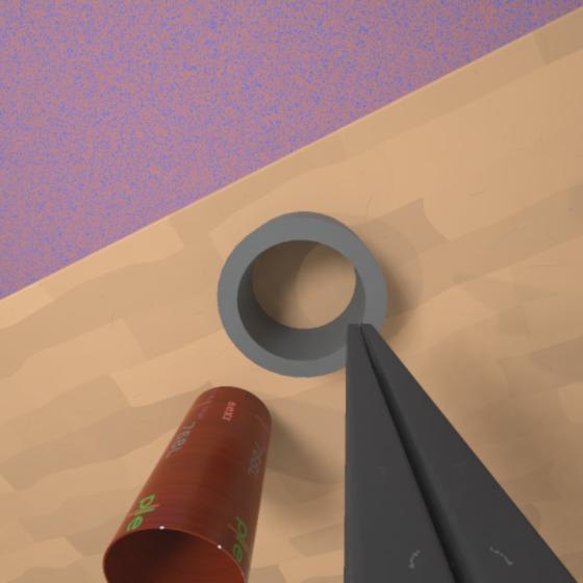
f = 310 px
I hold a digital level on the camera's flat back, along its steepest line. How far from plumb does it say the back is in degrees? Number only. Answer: 71
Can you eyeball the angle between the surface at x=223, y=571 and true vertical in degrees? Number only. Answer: 1
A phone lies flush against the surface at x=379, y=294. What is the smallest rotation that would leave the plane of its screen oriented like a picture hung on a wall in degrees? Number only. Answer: 90
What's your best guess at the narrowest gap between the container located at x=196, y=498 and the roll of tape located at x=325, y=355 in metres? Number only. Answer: 0.056
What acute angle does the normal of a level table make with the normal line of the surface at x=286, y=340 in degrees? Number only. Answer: 90
